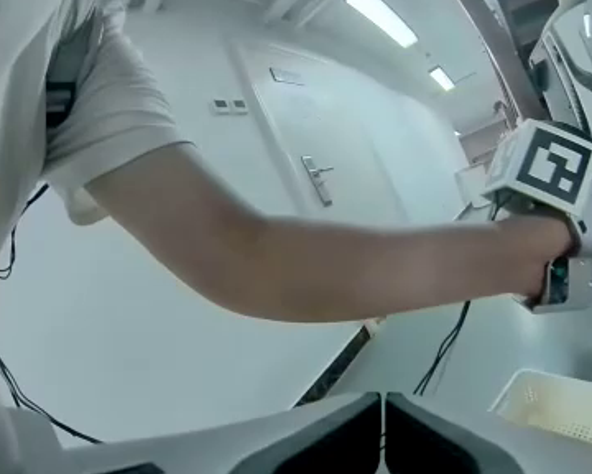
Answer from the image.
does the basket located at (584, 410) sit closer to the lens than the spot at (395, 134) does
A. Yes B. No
A
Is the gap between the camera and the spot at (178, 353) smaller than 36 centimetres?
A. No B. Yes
A
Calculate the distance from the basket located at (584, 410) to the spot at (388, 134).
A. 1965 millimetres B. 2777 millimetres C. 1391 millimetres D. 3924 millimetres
B
